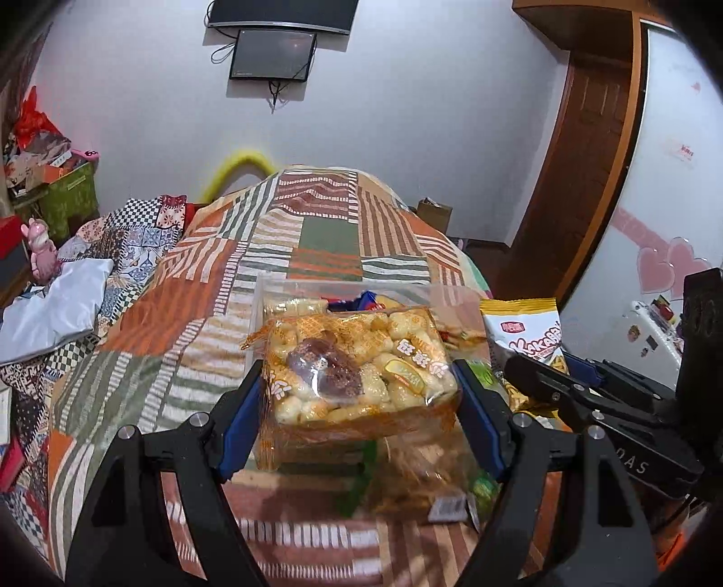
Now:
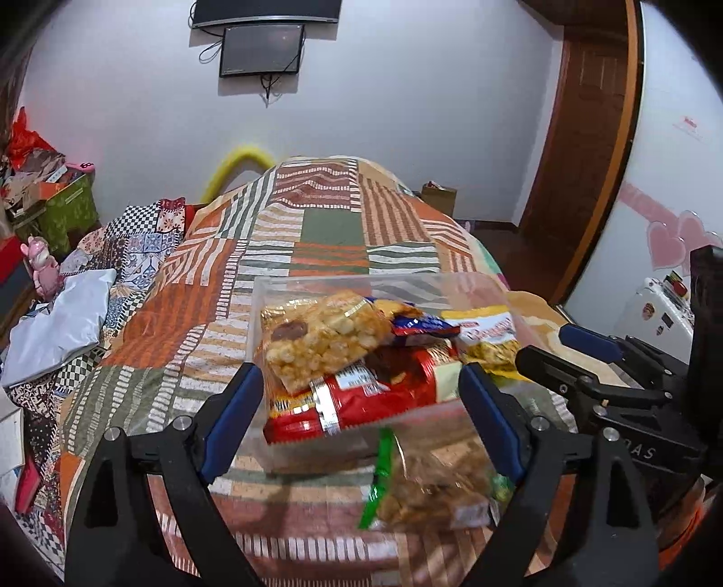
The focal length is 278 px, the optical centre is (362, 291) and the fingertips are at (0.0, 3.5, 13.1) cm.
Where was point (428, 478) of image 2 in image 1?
[410, 470]
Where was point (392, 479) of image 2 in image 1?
[376, 470]
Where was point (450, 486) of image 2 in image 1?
[430, 478]
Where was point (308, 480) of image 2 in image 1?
[296, 469]
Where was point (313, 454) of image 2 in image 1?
[304, 446]
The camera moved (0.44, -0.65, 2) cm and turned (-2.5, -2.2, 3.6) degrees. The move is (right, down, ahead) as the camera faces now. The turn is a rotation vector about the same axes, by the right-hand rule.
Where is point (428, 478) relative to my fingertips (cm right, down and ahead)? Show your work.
Match in image 1: (410, 470)
Lens distortion: too large to triangulate
Depth ≈ 14.5 cm
Right of the camera ≈ 4.2 cm
Down from the camera ≈ 12.0 cm
Offset = (right, down, depth) - fingertips = (4.2, 12.0, 14.5) - (0.0, 3.5, 13.1) = (4.2, 8.5, 1.4) cm
If I closed now, would that point be between the fingertips? no
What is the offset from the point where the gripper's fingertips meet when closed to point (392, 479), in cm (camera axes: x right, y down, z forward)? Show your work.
Match in image 1: (376, 470)
Lens distortion: too large to triangulate
Depth ≈ 15.3 cm
Right of the camera ≈ 2.0 cm
Down from the camera ≈ 12.5 cm
Offset = (right, down, depth) - fingertips = (2.0, 12.5, 15.3) - (0.0, 3.5, 13.1) = (2.0, 9.0, 2.2) cm
If I closed now, would that point be between the fingertips? no
